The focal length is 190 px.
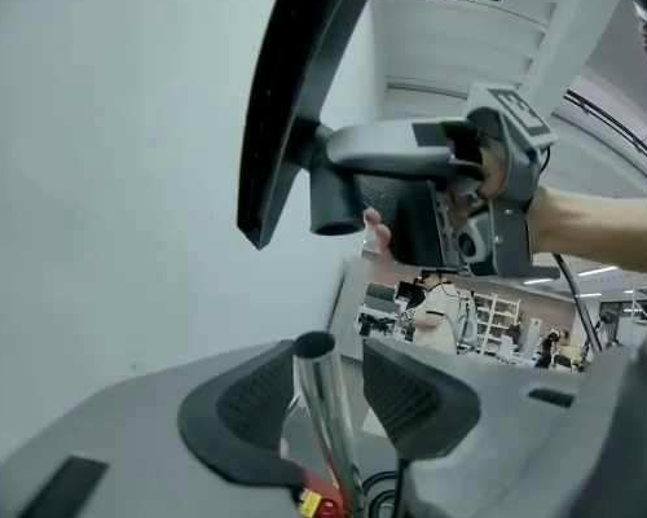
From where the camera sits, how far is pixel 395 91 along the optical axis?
50.75 inches

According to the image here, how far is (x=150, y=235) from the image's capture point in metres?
0.193

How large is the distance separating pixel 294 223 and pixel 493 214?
48.0cm

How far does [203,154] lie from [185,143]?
33mm

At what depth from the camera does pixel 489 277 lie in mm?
113

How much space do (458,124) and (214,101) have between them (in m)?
0.296

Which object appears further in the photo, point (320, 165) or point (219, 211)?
point (219, 211)

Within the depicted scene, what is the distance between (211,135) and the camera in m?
0.226

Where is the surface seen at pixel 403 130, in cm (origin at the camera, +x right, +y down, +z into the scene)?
(4.7, -7.7, 9.8)

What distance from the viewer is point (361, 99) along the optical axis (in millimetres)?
765

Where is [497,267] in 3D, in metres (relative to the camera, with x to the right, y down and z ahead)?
(0.113, 0.007, 0.101)

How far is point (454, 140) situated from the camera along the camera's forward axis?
0.314 feet

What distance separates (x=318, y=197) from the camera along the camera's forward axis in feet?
0.425

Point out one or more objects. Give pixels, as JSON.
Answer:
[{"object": "wand", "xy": [335, 452]}]

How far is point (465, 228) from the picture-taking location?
118mm

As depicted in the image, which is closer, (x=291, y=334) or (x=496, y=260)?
(x=496, y=260)

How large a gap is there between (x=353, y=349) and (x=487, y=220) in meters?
1.194

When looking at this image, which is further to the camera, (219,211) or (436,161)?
(219,211)
